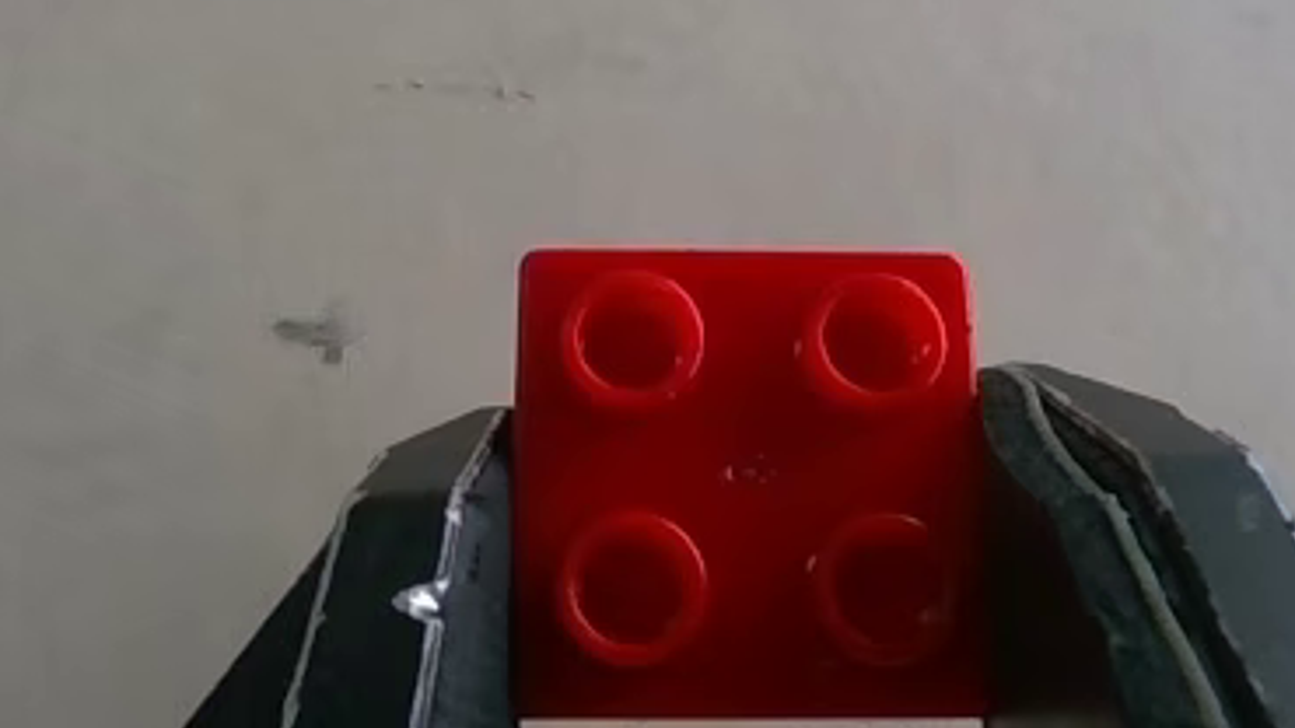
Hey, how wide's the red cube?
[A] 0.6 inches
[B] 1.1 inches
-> B
